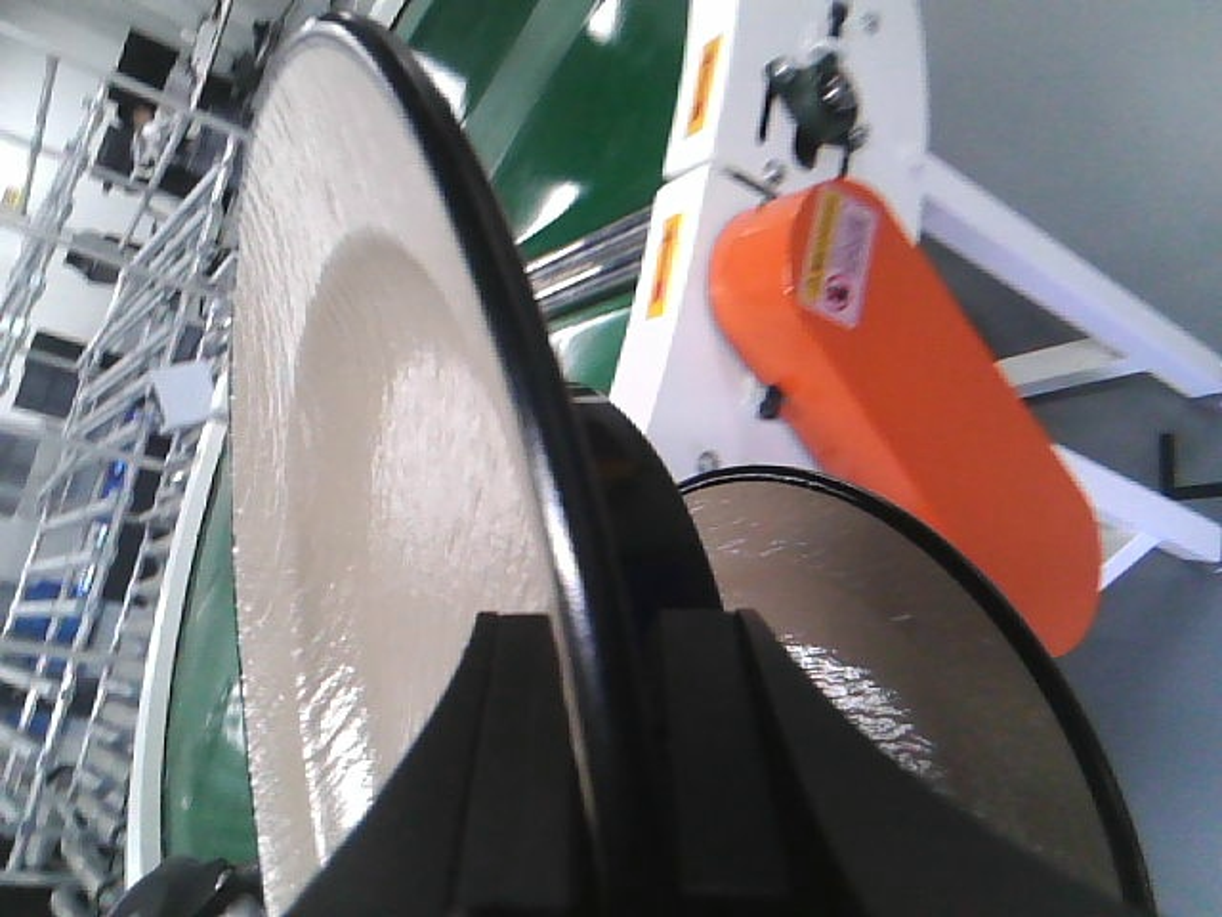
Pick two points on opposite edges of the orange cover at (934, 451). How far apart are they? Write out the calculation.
True span: about 35.3 cm
Edge pixels: (760, 206), (1073, 647)
Span in pixels = sqrt((1073 - 760)^2 + (647 - 206)^2) = 541 px
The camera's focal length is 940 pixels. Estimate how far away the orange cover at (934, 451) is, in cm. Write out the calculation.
Distance from the camera = focal length * true span / span in pixels = 940 * 35.3 / 541 = 61.3 cm
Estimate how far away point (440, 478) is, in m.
0.187
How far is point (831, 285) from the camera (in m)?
0.586
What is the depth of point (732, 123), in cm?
63.5
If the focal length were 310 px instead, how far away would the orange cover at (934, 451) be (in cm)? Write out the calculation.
Distance from the camera = focal length * true span / span in pixels = 310 * 35.3 / 541 = 20.2 cm
